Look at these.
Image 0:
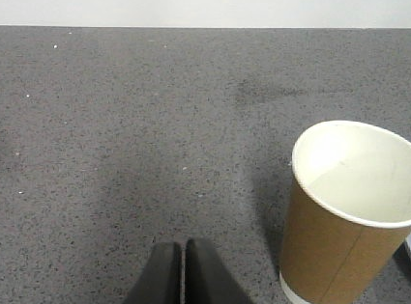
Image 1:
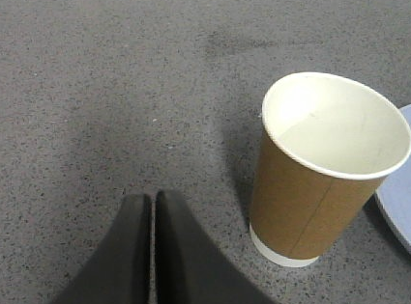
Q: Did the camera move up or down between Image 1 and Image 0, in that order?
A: up
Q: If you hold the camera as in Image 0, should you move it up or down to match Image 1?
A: down
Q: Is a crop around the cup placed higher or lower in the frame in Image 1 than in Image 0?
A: higher
